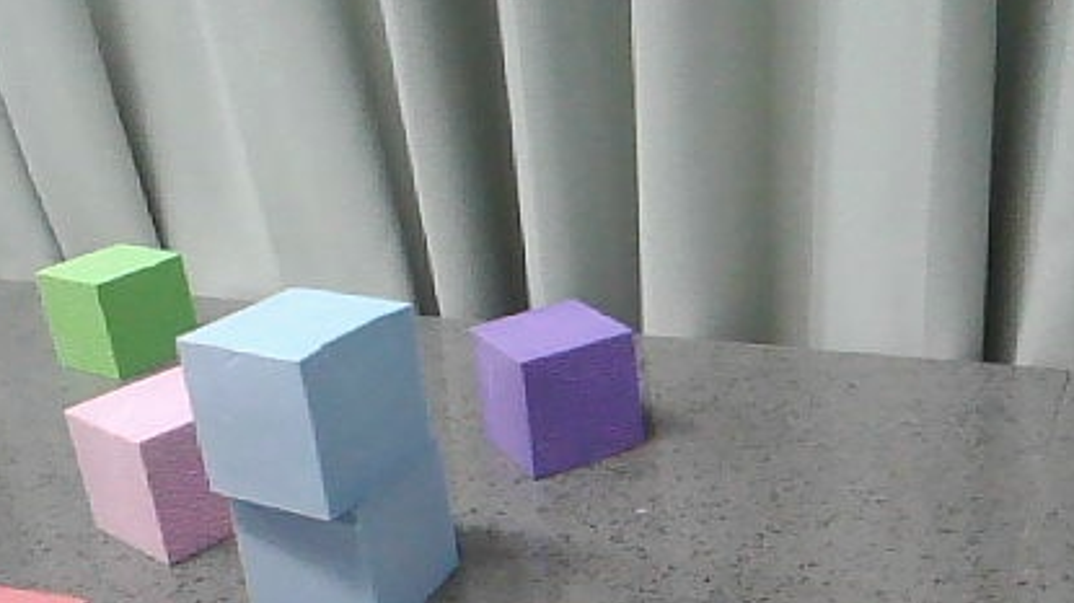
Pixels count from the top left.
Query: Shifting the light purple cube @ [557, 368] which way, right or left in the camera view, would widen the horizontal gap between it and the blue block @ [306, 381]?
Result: right
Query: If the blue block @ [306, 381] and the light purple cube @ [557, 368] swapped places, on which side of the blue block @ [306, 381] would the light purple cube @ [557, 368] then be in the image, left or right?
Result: left
